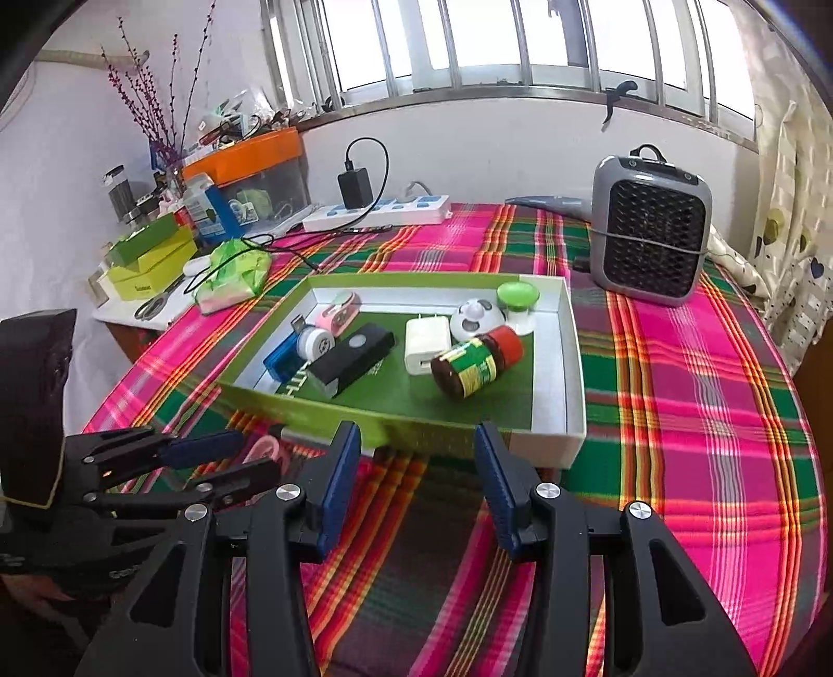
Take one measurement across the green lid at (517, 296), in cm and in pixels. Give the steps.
Real size ≈ 3.1 cm
Edges: (497, 296), (539, 296)
Size in the image = 539 − 497 = 42 px
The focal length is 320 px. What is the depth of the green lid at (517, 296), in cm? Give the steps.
Depth = focal length × real size / size in the image = 320 × 3.1 / 42 = 23.6 cm
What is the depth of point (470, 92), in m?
0.46
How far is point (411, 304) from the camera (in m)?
0.29
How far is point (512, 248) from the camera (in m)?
0.36
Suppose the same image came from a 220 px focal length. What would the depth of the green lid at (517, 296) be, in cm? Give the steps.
Depth = focal length × real size / size in the image = 220 × 3.1 / 42 = 16.2 cm
